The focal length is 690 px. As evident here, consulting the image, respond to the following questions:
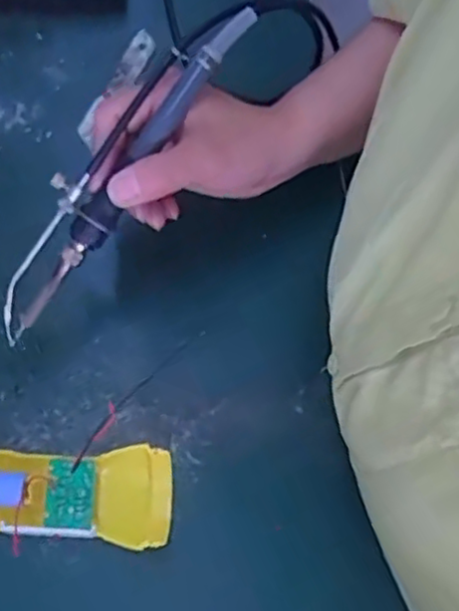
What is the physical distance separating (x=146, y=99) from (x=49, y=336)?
0.152 metres

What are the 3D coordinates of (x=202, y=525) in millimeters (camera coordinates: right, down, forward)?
(-16, 121, 377)

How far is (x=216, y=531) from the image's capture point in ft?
1.237

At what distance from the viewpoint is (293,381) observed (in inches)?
16.11

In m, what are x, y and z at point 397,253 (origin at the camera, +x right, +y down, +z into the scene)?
(0.071, -0.022, 0.306)

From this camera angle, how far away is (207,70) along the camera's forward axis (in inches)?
13.92

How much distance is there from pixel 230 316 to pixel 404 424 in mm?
157

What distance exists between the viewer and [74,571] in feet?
1.192

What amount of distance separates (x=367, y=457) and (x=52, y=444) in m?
0.177

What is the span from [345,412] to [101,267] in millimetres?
173

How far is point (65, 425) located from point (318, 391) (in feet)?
0.485

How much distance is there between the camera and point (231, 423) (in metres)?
0.399

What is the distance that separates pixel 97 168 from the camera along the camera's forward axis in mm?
355

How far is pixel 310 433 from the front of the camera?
397 mm

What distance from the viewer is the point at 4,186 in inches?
17.35

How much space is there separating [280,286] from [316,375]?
0.062m

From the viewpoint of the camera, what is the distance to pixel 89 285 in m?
0.419

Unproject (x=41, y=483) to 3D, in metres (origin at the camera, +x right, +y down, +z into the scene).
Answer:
(-0.099, 0.093, 0.351)
